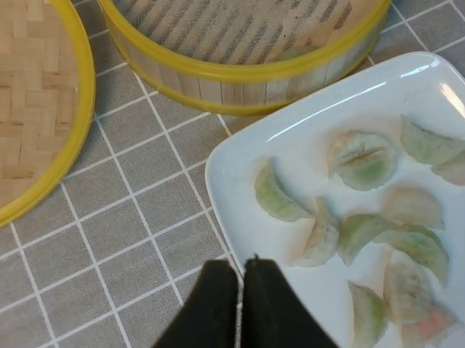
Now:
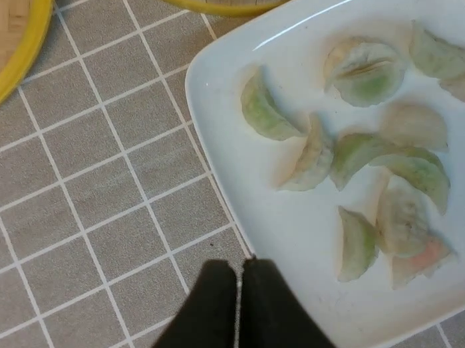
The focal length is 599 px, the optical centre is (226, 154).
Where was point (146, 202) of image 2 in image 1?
[171, 282]
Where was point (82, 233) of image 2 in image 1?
[114, 311]
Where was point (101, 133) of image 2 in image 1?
[131, 220]
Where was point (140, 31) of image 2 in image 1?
[165, 132]
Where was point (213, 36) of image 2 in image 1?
[228, 134]
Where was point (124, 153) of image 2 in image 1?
[151, 237]
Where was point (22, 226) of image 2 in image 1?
[60, 306]
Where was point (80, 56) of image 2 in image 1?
[114, 155]
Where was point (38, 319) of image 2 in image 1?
out of view
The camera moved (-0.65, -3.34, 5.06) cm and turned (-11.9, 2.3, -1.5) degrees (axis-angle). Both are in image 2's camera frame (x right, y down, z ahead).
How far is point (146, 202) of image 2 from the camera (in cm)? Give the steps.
In image 1: (171, 282)
Lens distortion: small
With the camera's turn undone = (171, 282) rotated by (11.9, -2.3, 1.5) degrees = (146, 154)
Shift in y = 154 − 202 = -48 px
Pixels from centre = 154 − 154 = 0 px
Depth = (focal length × move down − pixels from centre × move ahead) / shift = (599 × (-3.34) − 0 × 5.06) / (-48) = (-2000.66 − 0) / (-48) = -2000.66 / (-48) = 41.7 cm
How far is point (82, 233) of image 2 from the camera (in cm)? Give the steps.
In image 1: (114, 311)
Lens distortion: small
With the camera's turn undone = (114, 311) rotated by (11.9, -2.3, 1.5) degrees = (90, 181)
Shift in y = 181 − 233 = -52 px
Pixels from centre = 181 − 154 = 27 px
Depth = (focal length × move down − pixels from centre × move ahead) / shift = (599 × (-3.34) − 27 × 5.06) / (-52) = (-2000.66 − 136.62) / (-52) = -2137.28 / (-52) = 41.1 cm
